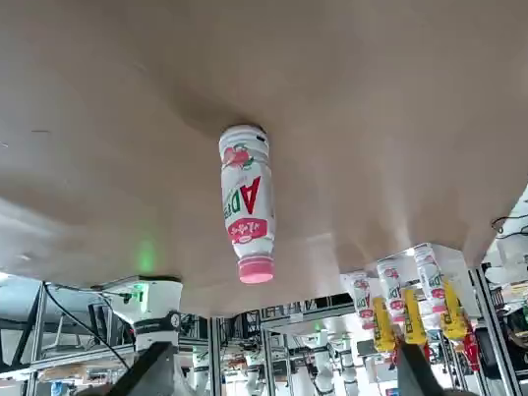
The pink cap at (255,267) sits 44.2 cm from the camera.
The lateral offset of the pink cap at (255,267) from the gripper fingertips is 5.8 cm left.
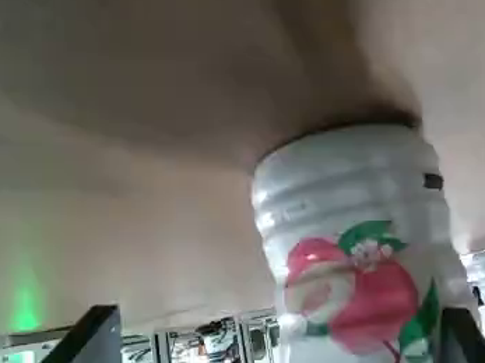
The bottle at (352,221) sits 15.5 cm from the camera.
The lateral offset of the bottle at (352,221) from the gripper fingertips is 2.0 cm right.
